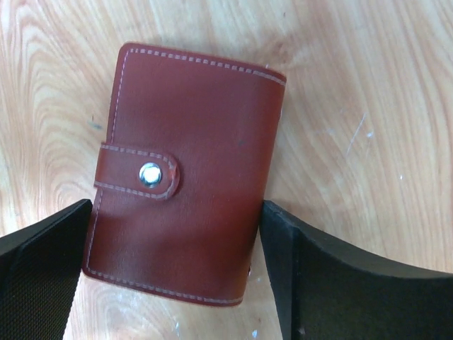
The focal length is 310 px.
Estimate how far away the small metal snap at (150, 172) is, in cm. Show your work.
True size ~ 1.0 cm
Opposite edges: (150, 162), (150, 187)
Size in pixels = 187 - 162 = 25 px
Distance from the camera = focal length * true size / size in pixels = 310 * 1.0 / 25 = 12.4 cm
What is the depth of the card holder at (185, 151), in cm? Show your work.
True size ~ 10.1 cm
Opposite edges: (157, 295), (205, 55)
Size in pixels = sqrt((205 - 157)**2 + (295 - 55)**2) = 245 px
Distance from the camera = focal length * true size / size in pixels = 310 * 10.1 / 245 = 12.8 cm
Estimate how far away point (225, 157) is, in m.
0.125
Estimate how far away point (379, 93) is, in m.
0.145
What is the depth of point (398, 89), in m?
0.144
